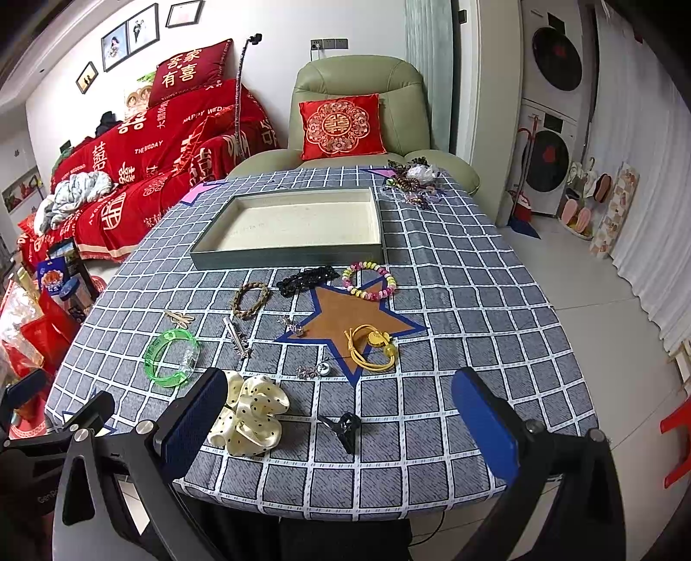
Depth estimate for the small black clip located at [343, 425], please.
Maybe 7.9 inches.
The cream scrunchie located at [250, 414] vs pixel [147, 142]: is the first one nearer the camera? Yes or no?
yes
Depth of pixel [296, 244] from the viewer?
The camera is 16.2 inches from pixel [296, 244].
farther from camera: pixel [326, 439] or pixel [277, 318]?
Pixel [277, 318] is the farther one.
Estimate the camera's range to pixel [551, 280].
It's 44.5 inches away.
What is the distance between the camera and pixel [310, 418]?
I'd say 8.7 inches.
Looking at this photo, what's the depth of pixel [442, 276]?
The camera is 13.7 inches from pixel [442, 276].
